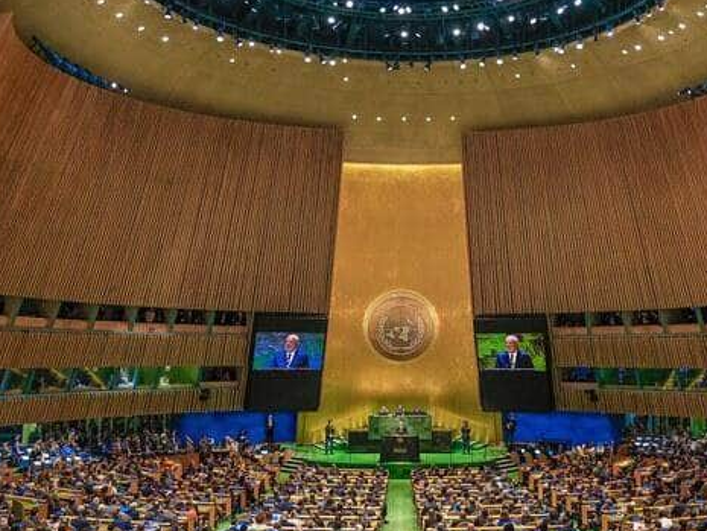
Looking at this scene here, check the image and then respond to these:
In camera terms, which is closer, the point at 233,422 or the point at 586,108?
the point at 586,108

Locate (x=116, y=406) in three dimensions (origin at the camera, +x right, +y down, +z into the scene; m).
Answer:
(-7.08, 4.23, 21.63)

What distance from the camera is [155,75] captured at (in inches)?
828

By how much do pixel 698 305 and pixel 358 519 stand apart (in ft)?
39.6

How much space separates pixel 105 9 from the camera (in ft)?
57.5

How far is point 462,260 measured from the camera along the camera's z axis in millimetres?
28394

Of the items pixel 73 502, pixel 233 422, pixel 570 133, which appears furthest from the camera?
pixel 233 422

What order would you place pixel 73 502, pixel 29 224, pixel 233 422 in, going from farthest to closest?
pixel 233 422 → pixel 29 224 → pixel 73 502

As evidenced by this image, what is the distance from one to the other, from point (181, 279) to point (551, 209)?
12258 mm

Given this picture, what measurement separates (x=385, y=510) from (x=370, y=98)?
42.7 feet

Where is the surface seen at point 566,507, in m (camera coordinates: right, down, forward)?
(4.88, 5.52, 15.82)

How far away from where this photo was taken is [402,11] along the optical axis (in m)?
20.2

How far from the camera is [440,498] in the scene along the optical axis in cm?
1600

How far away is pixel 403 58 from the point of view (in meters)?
20.9

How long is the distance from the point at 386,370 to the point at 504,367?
602cm

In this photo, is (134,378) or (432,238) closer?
(134,378)

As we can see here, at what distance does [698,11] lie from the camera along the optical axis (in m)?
16.5

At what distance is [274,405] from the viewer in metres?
23.9

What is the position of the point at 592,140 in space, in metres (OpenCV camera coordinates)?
(7.65, -3.99, 21.73)

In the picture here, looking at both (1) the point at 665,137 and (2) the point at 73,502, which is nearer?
(2) the point at 73,502

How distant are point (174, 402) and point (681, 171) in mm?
17040

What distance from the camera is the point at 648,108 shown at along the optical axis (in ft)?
71.2

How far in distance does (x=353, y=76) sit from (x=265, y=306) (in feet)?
26.7
